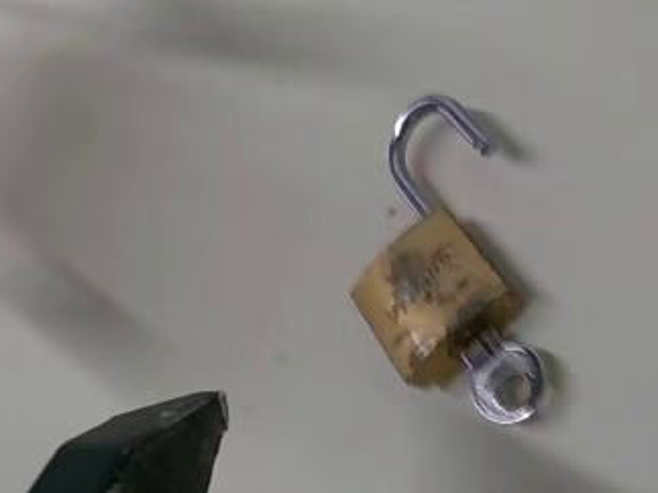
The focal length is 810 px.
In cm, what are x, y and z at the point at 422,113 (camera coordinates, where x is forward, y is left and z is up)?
(15.4, -1.8, 2.5)

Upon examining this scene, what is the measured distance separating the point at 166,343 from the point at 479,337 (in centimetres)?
8.1

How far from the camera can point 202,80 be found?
0.693 ft

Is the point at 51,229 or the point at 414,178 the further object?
the point at 51,229

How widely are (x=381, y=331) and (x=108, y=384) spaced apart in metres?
0.085

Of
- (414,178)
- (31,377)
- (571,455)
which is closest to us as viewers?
(571,455)

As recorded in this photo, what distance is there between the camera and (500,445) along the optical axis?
4.88 inches

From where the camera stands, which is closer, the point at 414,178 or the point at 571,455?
the point at 571,455

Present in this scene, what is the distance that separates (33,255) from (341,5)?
0.113 m

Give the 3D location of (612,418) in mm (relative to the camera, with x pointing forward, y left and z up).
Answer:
(114, -42, -26)

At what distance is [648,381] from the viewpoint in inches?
4.40

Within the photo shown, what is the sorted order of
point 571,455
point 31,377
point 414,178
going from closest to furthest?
point 571,455
point 414,178
point 31,377

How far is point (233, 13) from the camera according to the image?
0.697 feet

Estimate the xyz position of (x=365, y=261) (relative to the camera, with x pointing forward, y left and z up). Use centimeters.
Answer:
(15.2, -0.7, -0.3)

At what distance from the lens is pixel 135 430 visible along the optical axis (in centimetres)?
8.4

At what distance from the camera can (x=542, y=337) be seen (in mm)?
125

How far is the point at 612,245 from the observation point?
123 millimetres

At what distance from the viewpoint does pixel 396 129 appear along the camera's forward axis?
0.156 meters

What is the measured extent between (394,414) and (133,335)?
3.10 inches

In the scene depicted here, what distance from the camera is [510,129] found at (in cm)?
14.2

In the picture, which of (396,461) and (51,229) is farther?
(51,229)

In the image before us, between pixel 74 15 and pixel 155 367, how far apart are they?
0.136m

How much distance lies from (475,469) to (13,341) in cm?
14.8
